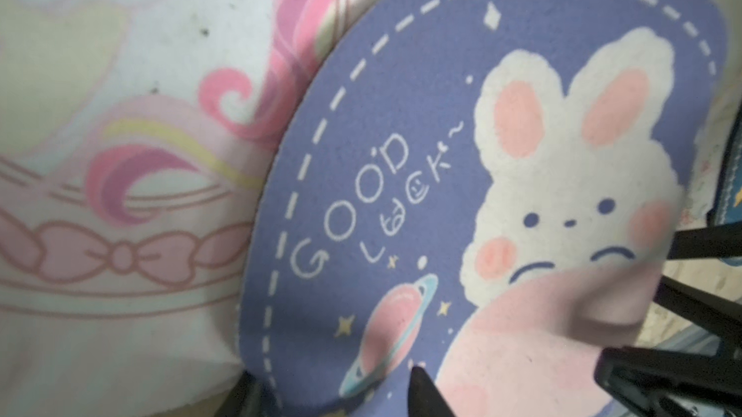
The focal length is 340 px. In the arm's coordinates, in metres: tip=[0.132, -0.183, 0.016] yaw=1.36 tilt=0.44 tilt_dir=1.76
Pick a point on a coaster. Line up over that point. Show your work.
Coaster: pixel (449, 164)
Spot straight below the gripper: (345, 380)
Error right in the image ≈ 0.030 m
Error up in the image ≈ 0.057 m
Image right, in the arm's axes = (cos(yaw), sin(yaw)) = (cos(1.36), sin(1.36)) = (0.209, 0.978)
Image up, in the arm's axes = (-sin(yaw), cos(yaw)) = (-0.978, 0.209)
Move = error right × image right + error up × image up = 0.030 × (0.209, 0.978) + 0.057 × (-0.978, 0.209) = (-0.049, 0.041) m
Target = tip + move = (0.132, -0.183) + (-0.049, 0.041) = (0.083, -0.142) m
Distance to move = √((-0.049)² + 0.041²) = 0.064 m
Already lined up (within 0.02 m)? 0.064 ≥ 0.02, so no
